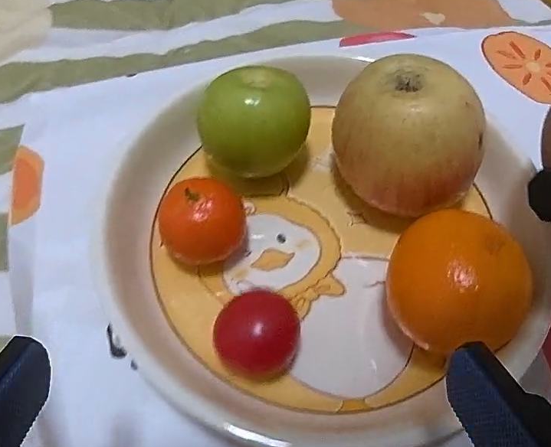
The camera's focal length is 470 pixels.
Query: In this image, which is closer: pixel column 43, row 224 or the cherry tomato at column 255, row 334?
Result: Closer: the cherry tomato at column 255, row 334
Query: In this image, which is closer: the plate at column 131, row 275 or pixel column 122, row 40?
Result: Closer: the plate at column 131, row 275
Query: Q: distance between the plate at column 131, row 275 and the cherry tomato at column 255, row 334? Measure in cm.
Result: It comes to 5.8 cm.
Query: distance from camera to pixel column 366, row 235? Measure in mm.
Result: The camera is 212 mm from pixel column 366, row 235.
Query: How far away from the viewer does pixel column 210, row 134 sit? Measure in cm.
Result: It's roughly 19.9 cm from the lens.
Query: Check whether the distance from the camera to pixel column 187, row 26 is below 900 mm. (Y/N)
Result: Y.
